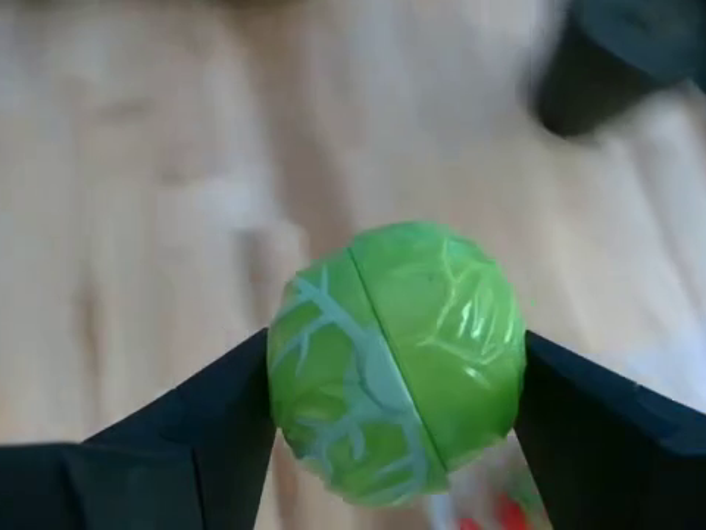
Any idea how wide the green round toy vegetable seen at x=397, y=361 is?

5 centimetres

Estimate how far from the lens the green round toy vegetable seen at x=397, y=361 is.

8 centimetres

